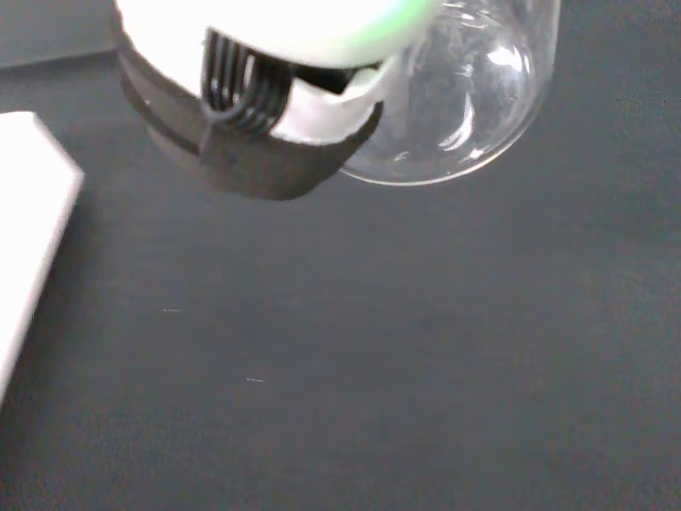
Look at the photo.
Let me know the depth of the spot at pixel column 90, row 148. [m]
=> 0.383 m
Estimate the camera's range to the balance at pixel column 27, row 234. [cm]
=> 32.5 cm
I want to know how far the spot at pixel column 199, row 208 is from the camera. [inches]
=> 13.3 in
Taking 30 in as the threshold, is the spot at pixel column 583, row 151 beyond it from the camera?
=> no
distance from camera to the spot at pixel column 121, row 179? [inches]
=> 14.3 in
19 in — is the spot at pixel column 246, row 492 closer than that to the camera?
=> yes
